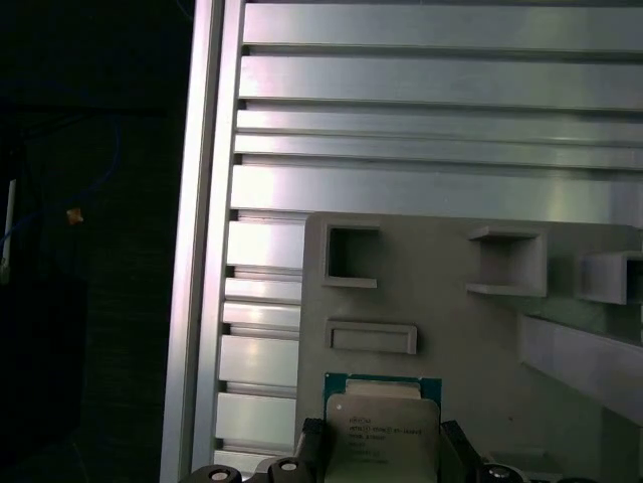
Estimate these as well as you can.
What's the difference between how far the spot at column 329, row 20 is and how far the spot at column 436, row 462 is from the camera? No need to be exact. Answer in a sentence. It's 155 mm deeper.
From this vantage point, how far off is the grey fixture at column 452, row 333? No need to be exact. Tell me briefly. Depth: 255 mm.
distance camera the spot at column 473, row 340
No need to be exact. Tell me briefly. Roughly 253 mm.
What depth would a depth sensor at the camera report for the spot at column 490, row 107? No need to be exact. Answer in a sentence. The camera is 265 mm from the spot at column 490, row 107.
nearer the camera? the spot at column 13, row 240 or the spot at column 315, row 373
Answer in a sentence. The spot at column 315, row 373 sits closer.
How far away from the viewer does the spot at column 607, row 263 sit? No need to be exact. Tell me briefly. Somewhere near 223 mm.
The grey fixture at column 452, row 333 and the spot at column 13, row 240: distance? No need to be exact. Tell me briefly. Just about 1126 mm.
